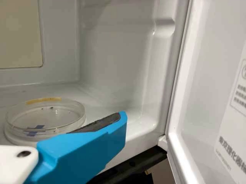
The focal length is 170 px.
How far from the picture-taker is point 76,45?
0.363m

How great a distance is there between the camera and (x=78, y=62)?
37.5 centimetres
